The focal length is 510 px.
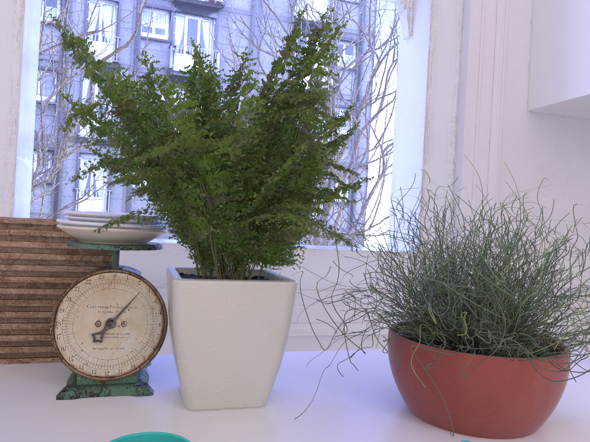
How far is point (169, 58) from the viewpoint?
14.5ft

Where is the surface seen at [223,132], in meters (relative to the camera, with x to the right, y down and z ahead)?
(-0.09, -0.11, 0.61)

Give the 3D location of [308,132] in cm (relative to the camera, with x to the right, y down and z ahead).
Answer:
(2, -12, 68)

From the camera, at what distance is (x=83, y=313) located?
0.72 m

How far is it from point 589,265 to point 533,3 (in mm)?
800

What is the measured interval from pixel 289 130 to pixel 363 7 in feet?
15.6

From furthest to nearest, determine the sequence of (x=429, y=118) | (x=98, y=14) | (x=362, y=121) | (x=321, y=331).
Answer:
(x=362, y=121) → (x=98, y=14) → (x=429, y=118) → (x=321, y=331)

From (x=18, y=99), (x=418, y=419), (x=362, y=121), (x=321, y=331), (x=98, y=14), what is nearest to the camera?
(x=418, y=419)

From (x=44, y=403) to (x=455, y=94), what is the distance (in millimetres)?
1272

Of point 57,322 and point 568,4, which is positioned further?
point 568,4

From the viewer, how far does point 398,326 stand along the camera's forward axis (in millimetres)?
653

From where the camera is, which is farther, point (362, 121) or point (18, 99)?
point (362, 121)

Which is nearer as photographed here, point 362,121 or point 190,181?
point 190,181

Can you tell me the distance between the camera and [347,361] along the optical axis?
3.11 ft

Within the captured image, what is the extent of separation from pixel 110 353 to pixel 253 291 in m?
0.24

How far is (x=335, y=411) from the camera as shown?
0.69 meters

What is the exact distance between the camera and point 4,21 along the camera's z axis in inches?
44.2

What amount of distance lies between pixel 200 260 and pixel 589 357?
883mm

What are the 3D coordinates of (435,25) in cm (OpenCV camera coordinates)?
(40, -55, 144)

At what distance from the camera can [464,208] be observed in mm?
1437

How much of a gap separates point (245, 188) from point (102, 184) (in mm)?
3941

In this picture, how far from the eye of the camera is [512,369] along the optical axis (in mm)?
593

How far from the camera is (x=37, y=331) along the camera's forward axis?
2.76 ft
